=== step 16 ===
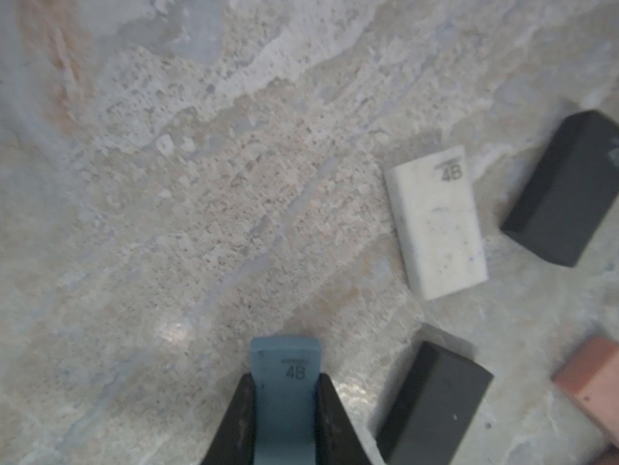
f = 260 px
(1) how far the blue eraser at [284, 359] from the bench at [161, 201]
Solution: 2.6in
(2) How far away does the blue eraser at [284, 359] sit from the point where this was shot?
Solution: 3.5in
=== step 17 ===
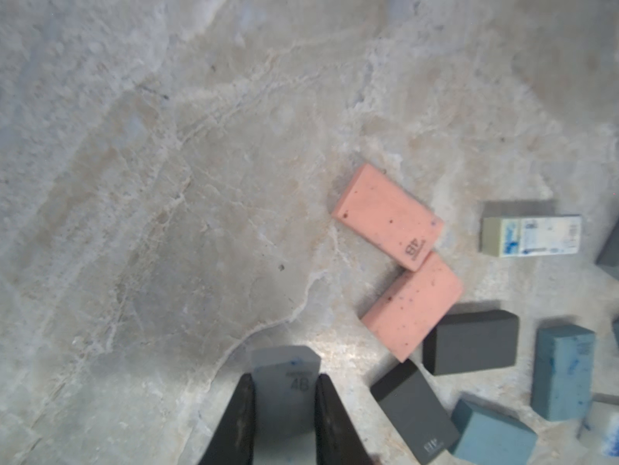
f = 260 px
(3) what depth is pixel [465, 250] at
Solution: 5.3in
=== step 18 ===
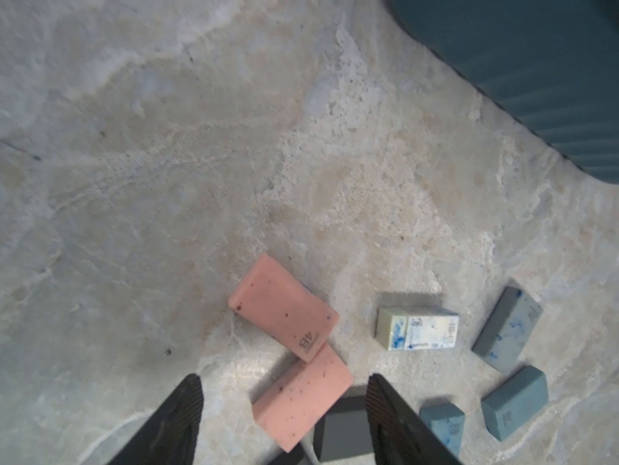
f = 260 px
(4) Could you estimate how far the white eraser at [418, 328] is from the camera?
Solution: 5.2in
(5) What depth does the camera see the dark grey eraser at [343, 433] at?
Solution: 5.0in
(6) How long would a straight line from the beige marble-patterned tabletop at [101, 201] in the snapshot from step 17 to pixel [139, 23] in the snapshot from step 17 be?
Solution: 2.5in
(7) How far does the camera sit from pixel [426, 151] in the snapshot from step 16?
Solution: 3.8in
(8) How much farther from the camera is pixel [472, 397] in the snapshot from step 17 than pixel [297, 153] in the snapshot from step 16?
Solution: 2.2in
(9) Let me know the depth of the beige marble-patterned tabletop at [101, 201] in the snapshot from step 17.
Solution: 3.7in
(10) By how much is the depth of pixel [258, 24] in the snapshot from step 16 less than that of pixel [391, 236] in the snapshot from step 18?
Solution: 2.0in
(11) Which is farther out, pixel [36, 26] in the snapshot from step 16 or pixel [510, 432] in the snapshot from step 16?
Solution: pixel [510, 432] in the snapshot from step 16
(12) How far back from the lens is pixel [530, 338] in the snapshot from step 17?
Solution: 5.9in
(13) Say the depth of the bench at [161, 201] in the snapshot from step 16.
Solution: 3.4in
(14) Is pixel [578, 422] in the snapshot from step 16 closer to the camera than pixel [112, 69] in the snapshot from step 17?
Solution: no
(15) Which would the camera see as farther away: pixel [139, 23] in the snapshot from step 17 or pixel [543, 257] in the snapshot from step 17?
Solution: pixel [543, 257] in the snapshot from step 17
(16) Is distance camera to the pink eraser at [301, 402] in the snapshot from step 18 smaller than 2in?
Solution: no
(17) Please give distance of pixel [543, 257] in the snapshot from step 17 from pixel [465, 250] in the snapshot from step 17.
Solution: 1.8in
